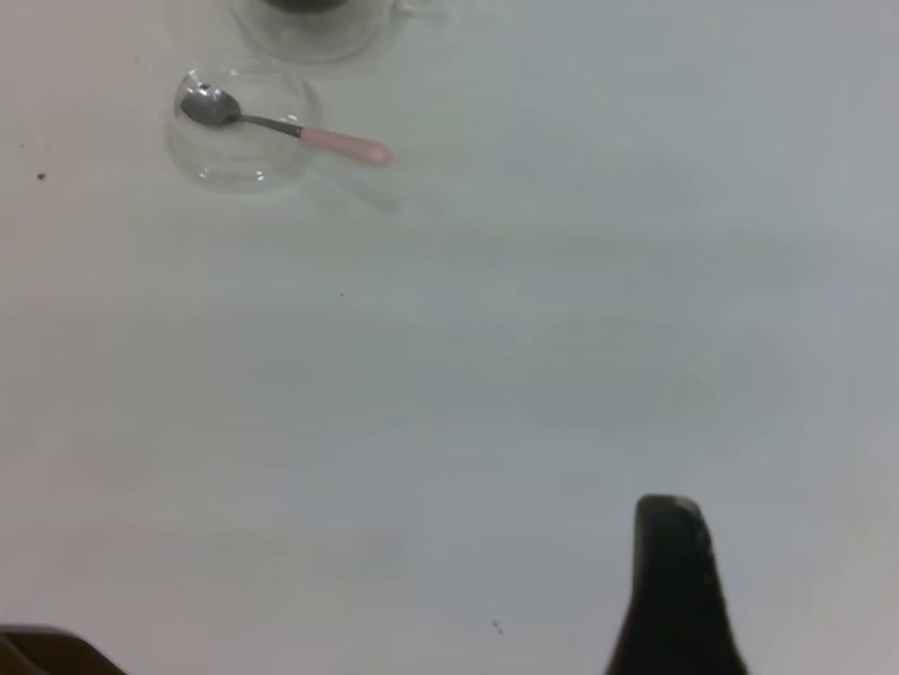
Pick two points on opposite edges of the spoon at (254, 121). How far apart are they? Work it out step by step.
Real size: about 12.5 cm
Endpoints: (183, 97), (383, 164)
Size in pixels = sqrt((383 - 183)^2 + (164 - 97)^2) = 211 px
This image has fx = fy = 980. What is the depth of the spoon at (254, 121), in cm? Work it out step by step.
Depth = focal length * real size / size in pixels = 980 * 12.5 / 211 = 58.1 cm
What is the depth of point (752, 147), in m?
0.572
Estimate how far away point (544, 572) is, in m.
0.454
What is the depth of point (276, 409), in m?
0.487
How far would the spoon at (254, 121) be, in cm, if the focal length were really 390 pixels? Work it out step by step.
Depth = focal length * real size / size in pixels = 390 * 12.5 / 211 = 23.1 cm
